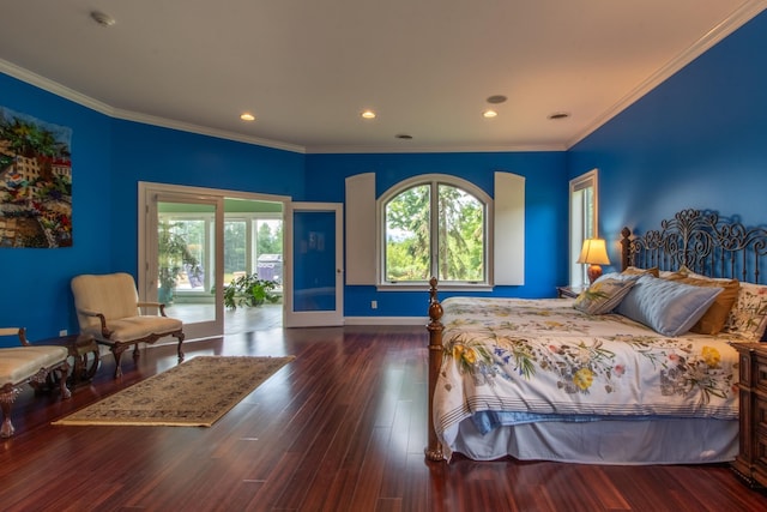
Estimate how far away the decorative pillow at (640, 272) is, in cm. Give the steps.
Opposite edges: (622, 271), (659, 274)
Physical size ≈ 31.1 cm
Apparent size = sqrt((659 - 622)^2 + (274 - 271)^2) = 37 px
Focal length ≈ 420 px
Distance = focal length * physical size / apparent size = 420 * 31.1 / 37 = 353.0 cm
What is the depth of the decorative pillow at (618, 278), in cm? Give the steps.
Opposite edges: (597, 278), (640, 277)
Physical size ≈ 35.2 cm
Apparent size = sqrt((640 - 597)^2 + (278 - 277)^2) = 43 px
Distance = focal length * physical size / apparent size = 420 * 35.2 / 43 = 343.8 cm
